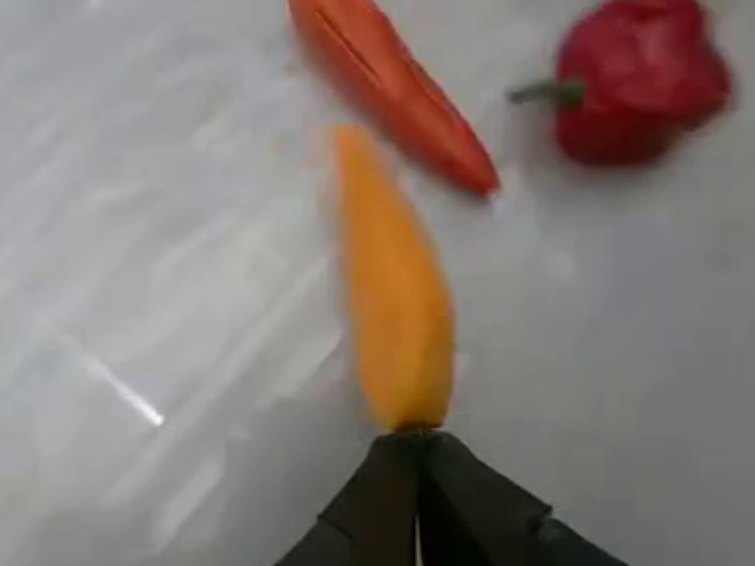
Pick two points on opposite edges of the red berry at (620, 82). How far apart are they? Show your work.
Actual span ≈ 3.2 cm
Edge pixels: (556, 82), (732, 82)
Span in pixels = 732 - 556 = 176 px
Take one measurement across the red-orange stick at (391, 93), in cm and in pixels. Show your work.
Actual span ≈ 1.4 cm
Edge pixels: (366, 114), (424, 68)
Span in pixels = √((424 - 366)² + (114 - 68)²) = 74 px
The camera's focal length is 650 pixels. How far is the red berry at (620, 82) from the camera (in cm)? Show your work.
Depth = focal length × actual span / span in pixels = 650 × 3.2 / 176 = 11.8 cm
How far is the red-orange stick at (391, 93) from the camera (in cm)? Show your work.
Depth = focal length × actual span / span in pixels = 650 × 1.4 / 74 = 12.3 cm
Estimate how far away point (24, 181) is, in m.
0.13
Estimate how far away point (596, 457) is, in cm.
12.5
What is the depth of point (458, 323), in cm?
12.8
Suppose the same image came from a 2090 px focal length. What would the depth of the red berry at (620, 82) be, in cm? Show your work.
Depth = focal length × actual span / span in pixels = 2090 × 3.2 / 176 = 38.0 cm
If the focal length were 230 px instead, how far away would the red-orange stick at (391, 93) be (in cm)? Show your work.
Depth = focal length × actual span / span in pixels = 230 × 1.4 / 74 = 4.4 cm
